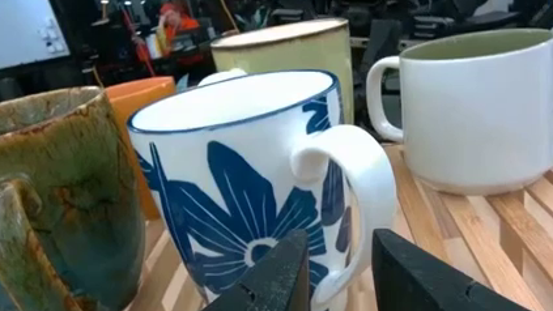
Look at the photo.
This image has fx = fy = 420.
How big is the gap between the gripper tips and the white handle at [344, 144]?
4 centimetres
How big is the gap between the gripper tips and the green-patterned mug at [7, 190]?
12 centimetres
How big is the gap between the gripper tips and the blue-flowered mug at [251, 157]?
5 centimetres
